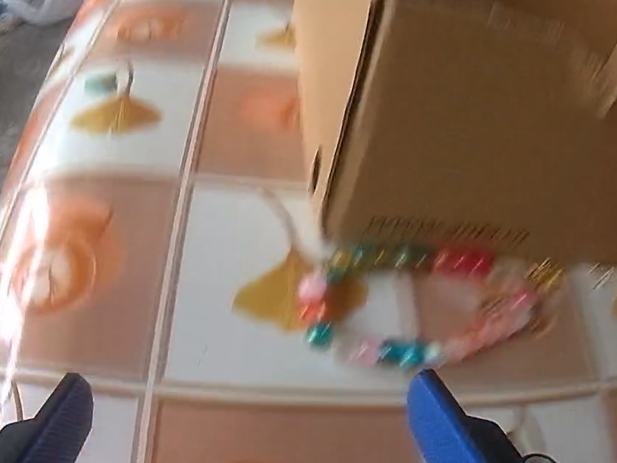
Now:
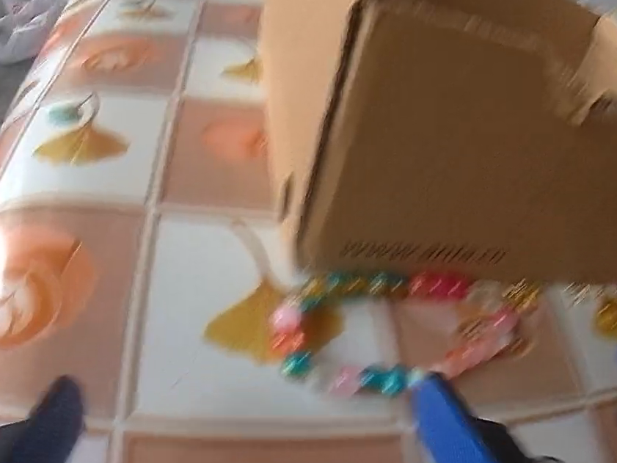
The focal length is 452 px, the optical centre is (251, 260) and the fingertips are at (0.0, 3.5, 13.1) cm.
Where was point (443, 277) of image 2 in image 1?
[467, 253]
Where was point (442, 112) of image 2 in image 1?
[469, 94]
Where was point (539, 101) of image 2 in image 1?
[562, 92]
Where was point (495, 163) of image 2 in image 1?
[522, 145]
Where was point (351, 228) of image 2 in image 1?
[376, 204]
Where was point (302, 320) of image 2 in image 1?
[326, 292]
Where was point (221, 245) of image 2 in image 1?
[252, 215]
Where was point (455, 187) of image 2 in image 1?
[481, 166]
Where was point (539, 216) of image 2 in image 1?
[565, 198]
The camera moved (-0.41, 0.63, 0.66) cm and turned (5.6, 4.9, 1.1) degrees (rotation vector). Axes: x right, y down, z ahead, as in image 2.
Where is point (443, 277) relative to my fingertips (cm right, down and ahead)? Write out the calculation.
In image 1: (467, 253)
Lens distortion: too large to triangulate
Estimated depth ≈ 18.0 cm
Right of the camera ≈ 8.2 cm
Down from the camera ≈ 0.7 cm
Offset = (right, down, depth) − fingertips = (8.2, 0.7, 18.0) − (0.0, 3.5, 13.1) = (8.2, -2.8, 4.9) cm
Would closing now pinch that exact spot? no
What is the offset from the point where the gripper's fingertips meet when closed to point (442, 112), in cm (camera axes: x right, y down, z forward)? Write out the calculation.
In image 1: (469, 94)
Lens distortion: too large to triangulate
Estimated depth ≈ 11.8 cm
Right of the camera ≈ 5.5 cm
Down from the camera ≈ -4.3 cm
Offset = (right, down, depth) − fingertips = (5.5, -4.3, 11.8) − (0.0, 3.5, 13.1) = (5.5, -7.8, -1.3) cm
Would closing now pinch that exact spot? no
